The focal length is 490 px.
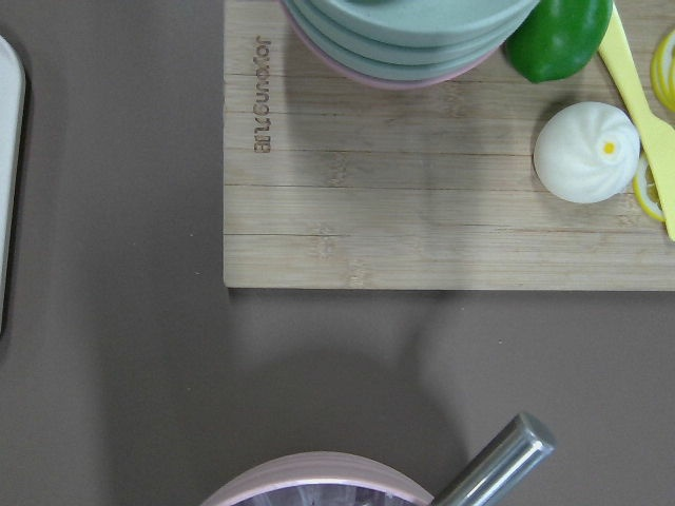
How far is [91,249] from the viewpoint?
0.316 metres

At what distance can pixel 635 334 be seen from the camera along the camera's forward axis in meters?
0.333

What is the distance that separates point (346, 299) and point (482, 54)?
0.170m

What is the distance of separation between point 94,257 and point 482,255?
0.821 ft

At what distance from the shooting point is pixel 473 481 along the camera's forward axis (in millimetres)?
211

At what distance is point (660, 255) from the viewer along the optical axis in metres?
0.317

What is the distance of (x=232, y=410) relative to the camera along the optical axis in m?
0.328

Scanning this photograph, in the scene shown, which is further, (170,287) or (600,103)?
(170,287)

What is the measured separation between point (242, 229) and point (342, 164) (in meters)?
0.074

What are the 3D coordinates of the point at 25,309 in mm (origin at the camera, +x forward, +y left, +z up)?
(317, 204, -38)

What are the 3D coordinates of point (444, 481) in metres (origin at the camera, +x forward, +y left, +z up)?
(0.336, -0.073, -0.159)

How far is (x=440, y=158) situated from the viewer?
0.305 meters

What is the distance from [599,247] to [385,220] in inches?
5.51

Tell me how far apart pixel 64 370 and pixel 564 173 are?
1.112 ft

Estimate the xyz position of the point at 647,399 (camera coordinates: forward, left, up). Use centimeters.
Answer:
(33.7, -21.4, -10.3)

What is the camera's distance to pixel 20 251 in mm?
314

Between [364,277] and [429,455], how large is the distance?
0.135 metres

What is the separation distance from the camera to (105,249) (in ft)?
1.037

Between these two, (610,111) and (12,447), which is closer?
(610,111)

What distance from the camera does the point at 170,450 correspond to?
0.329 meters

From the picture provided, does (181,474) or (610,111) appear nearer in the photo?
(610,111)

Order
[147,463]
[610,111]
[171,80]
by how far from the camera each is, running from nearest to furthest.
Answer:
[610,111] < [171,80] < [147,463]

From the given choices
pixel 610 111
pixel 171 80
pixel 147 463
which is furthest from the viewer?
pixel 147 463
